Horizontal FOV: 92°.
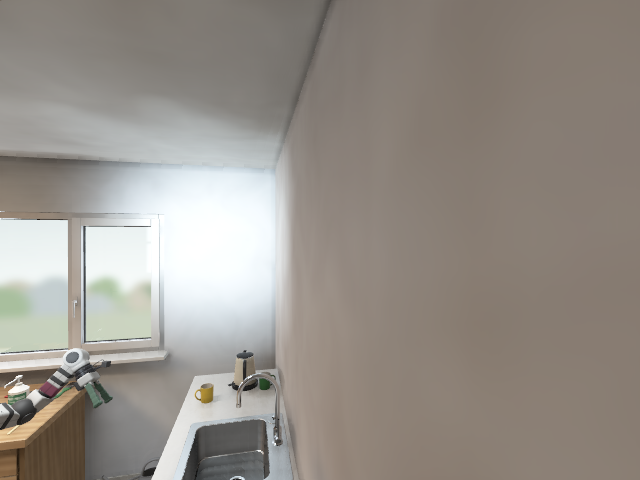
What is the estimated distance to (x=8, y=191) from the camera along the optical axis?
226.8cm

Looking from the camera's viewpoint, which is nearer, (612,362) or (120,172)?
(612,362)

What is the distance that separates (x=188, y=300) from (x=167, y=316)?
0.666ft

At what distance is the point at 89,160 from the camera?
7.811 feet

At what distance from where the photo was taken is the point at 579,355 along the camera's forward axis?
0.627 ft

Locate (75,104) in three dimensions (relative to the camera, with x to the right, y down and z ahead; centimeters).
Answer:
(-111.6, -61.8, 139.8)

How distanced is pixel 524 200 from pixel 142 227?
2.84 metres

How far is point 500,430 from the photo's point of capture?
252 millimetres

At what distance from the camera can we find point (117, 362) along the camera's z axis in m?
2.32

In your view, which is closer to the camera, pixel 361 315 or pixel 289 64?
pixel 361 315

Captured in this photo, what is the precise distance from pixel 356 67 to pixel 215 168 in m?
2.22

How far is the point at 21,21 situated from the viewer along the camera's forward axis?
2.838 ft

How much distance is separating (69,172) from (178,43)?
2031 mm

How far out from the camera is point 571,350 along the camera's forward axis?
19.6cm

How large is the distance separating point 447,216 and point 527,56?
0.15 metres

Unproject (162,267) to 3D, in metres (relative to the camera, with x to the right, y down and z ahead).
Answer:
(-1.295, 0.226, 2.519)

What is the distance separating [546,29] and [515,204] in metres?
0.12

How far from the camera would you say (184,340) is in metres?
2.53

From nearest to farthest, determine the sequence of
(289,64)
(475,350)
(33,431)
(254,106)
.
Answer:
(475,350), (289,64), (254,106), (33,431)

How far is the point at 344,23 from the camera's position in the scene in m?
0.68

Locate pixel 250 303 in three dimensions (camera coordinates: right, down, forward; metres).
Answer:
(-0.600, 0.549, 2.648)

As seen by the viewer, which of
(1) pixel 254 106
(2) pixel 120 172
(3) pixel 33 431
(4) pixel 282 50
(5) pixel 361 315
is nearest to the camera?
(5) pixel 361 315

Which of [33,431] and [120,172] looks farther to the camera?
[120,172]
